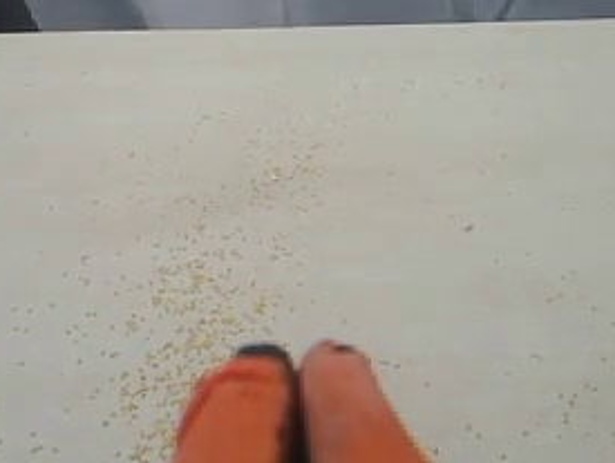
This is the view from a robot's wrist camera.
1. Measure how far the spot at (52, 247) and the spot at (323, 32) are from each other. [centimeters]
Best guess: 27.6 centimeters.
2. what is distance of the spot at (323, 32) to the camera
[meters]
The camera is 0.715 meters from the spot at (323, 32).
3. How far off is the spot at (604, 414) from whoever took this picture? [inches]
I'd estimate 16.1 inches.
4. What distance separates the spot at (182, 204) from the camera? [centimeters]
Maybe 54.3 centimeters.
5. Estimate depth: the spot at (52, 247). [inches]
Estimated at 20.2 inches.
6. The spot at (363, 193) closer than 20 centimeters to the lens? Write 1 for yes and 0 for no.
0
